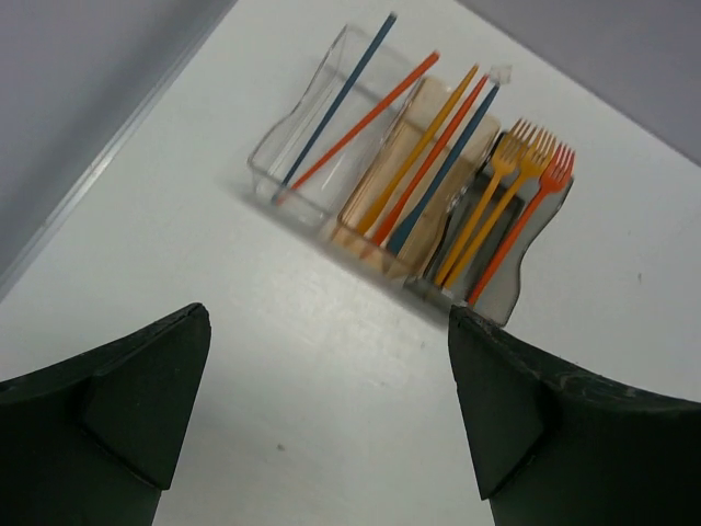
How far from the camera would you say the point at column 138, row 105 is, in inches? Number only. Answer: 15.2
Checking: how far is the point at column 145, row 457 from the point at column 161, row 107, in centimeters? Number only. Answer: 36.2
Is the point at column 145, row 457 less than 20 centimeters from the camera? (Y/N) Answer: Y
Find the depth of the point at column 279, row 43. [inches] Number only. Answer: 16.6
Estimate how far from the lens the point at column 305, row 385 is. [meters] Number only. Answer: 0.370
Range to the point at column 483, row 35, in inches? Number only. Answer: 18.6
